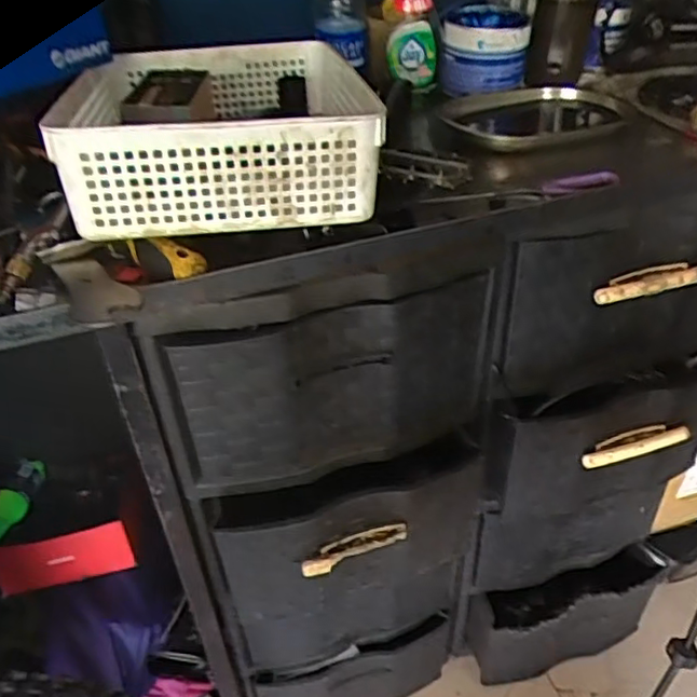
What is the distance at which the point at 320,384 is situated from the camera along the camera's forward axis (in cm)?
62.8

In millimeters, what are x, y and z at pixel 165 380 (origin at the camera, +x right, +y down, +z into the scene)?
(-158, 28, 575)

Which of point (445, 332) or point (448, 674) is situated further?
point (448, 674)

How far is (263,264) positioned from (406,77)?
42.0 cm

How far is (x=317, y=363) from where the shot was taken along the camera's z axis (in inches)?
24.12

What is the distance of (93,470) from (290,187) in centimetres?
80.2

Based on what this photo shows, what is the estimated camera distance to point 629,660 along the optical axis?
1.102 meters

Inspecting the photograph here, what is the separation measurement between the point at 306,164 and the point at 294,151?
13 millimetres

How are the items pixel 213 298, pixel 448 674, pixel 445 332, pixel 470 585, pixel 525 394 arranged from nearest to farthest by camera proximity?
pixel 213 298
pixel 445 332
pixel 525 394
pixel 470 585
pixel 448 674

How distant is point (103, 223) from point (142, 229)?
2.8 cm

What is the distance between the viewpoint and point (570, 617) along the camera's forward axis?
3.283 ft

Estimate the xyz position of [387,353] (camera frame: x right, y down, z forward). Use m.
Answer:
(0.037, 0.005, 0.624)

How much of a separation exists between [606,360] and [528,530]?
11.44 inches

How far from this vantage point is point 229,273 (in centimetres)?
50.5

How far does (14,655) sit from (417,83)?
3.091 feet

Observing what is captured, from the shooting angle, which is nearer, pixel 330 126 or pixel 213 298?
pixel 330 126

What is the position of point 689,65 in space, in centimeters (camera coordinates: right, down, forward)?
(46.8, -38.8, 91.3)

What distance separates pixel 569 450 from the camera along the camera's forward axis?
2.548 ft

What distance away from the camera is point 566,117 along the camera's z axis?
0.871 m

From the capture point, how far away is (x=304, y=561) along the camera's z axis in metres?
0.698

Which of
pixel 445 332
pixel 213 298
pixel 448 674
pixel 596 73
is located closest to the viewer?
pixel 213 298

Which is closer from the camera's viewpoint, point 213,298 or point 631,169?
point 213,298

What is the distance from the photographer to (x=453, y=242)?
568mm
